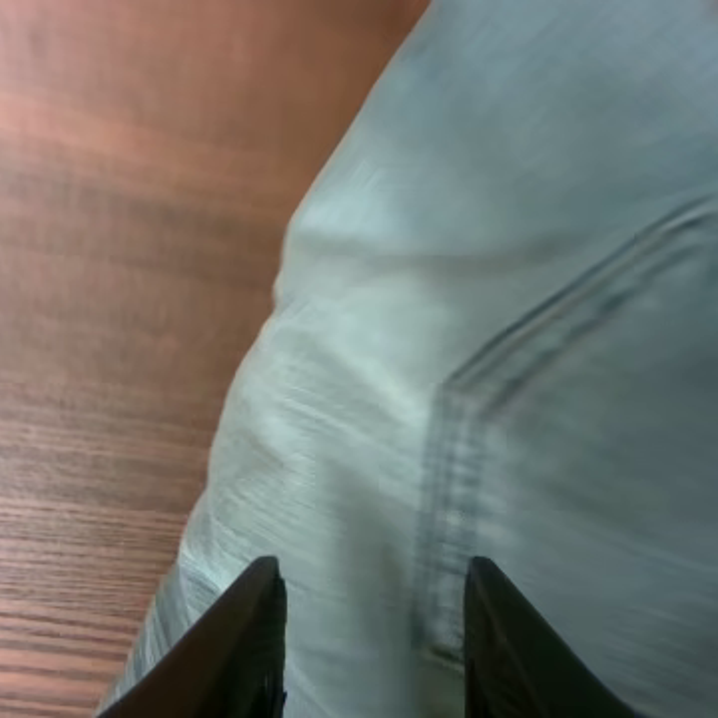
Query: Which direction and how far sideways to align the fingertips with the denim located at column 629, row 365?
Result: right: 7.7 centimeters
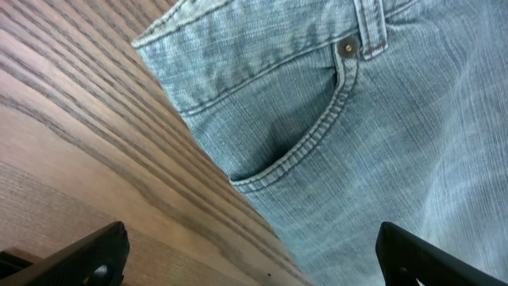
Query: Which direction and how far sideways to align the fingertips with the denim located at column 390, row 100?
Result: right: 8.2 centimeters
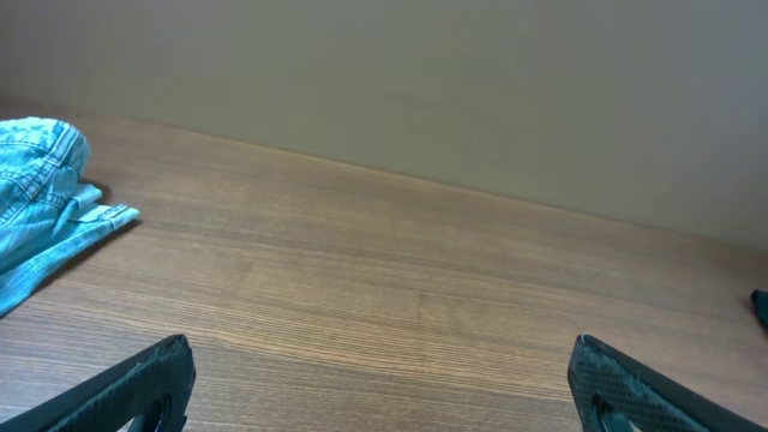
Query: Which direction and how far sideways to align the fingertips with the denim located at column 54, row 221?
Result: left: 28.7 centimeters
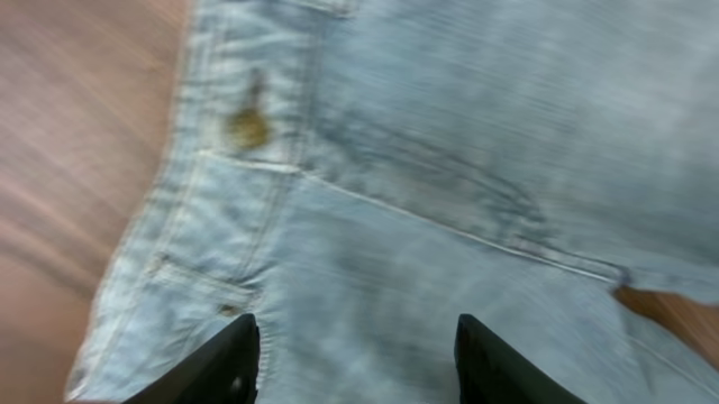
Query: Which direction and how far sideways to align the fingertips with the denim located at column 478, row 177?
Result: right: 6.6 centimeters
